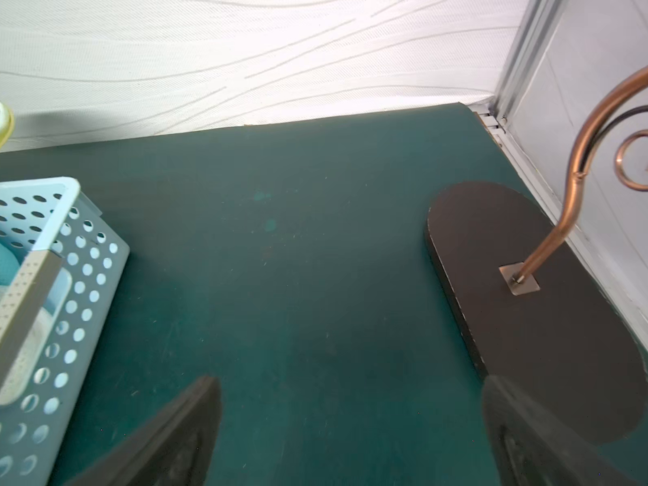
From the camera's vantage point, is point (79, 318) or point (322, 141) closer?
point (79, 318)

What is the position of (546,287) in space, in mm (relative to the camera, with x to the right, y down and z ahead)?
(196, 37, 224)

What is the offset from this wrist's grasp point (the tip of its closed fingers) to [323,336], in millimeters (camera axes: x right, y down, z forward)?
(-8, 27, 141)

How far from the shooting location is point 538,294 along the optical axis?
0.725 feet

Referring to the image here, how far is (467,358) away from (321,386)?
0.121 meters

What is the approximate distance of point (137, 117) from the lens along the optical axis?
428 millimetres

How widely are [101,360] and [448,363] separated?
282 millimetres

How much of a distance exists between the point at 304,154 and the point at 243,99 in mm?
129

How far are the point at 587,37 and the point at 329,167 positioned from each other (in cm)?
33.2

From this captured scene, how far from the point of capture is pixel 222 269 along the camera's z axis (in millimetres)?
280

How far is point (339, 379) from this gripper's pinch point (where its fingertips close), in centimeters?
13.3

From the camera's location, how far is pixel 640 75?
0.365ft

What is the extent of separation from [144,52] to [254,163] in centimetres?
18.8

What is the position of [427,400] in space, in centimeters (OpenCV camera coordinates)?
(7.9, 11.2, 20.4)

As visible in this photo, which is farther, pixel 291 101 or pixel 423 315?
pixel 291 101

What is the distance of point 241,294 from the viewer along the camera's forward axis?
0.263 metres

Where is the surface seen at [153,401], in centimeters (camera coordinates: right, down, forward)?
(-12.7, 11.1, 22.0)

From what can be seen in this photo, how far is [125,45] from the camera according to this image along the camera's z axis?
0.359 meters

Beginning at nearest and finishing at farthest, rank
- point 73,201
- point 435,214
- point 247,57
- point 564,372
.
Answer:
point 564,372, point 73,201, point 435,214, point 247,57

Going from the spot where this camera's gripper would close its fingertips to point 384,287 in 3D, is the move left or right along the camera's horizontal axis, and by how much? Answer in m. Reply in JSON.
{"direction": "right", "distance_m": 0.050}

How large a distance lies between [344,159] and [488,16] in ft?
0.811

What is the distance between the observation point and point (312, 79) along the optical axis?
1.265 ft

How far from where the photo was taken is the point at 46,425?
7.78 inches

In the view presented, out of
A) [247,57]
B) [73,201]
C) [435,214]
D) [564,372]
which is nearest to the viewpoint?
[564,372]

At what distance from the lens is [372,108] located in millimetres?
415

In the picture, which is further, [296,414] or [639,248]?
[639,248]

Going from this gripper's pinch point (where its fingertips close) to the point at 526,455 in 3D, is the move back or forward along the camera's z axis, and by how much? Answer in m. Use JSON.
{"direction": "back", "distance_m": 0.023}
